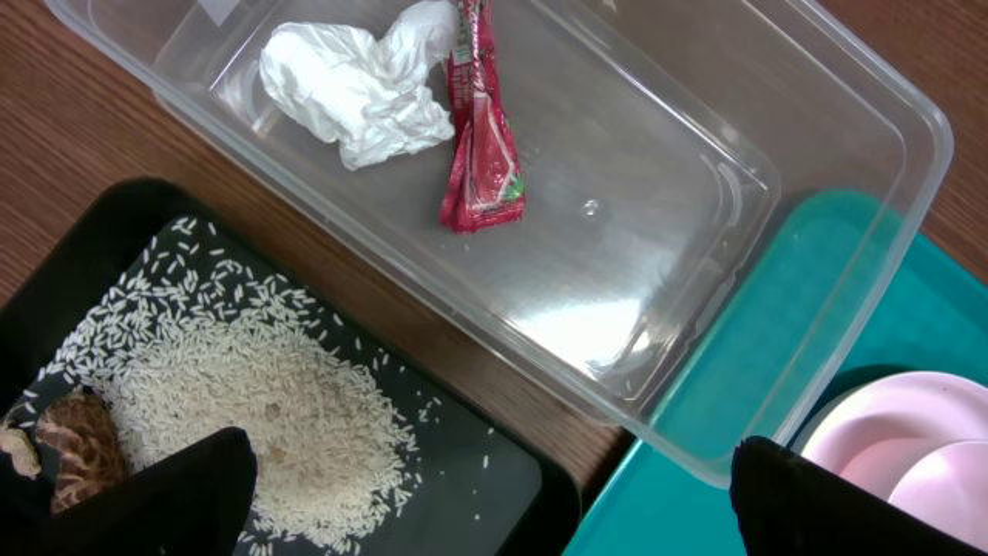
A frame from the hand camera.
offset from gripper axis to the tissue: Left by 0.066 m and up by 0.055 m.
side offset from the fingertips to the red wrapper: Left by 0.005 m.
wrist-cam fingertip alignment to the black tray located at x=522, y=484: Right by 0.015 m and down by 0.153 m.
